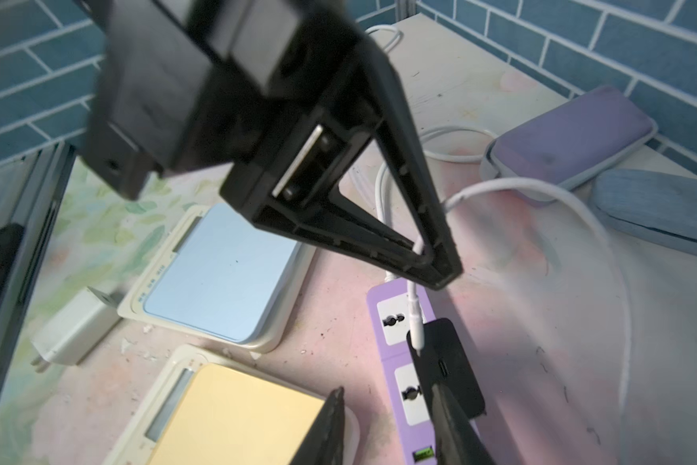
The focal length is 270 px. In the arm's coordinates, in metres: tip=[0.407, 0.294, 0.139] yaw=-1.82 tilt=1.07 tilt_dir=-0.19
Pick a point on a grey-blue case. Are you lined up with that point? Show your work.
Grey-blue case: pixel (696, 217)
Spot straight below the gripper: (399, 419)
Offset right in the image ≈ 0.247 m
Offset up in the image ≈ 0.132 m
Image right, in the arm's axes = (cos(yaw), sin(yaw)) = (cos(-1.82), sin(-1.82)) = (-0.247, -0.969)
Image up, in the arm's axes = (-sin(yaw), cos(yaw)) = (0.969, -0.247)
Move = offset right · image right + offset up · image up = 0.247 · (-0.247, -0.969) + 0.132 · (0.969, -0.247) = (0.067, -0.272) m
Target = tip + move = (0.407, 0.294) + (0.067, -0.272) = (0.474, 0.022) m
Length of the move = √(0.067² + (-0.272)²) = 0.280 m
Lined up (within 0.02 m)? 0.280 ≥ 0.02, so no
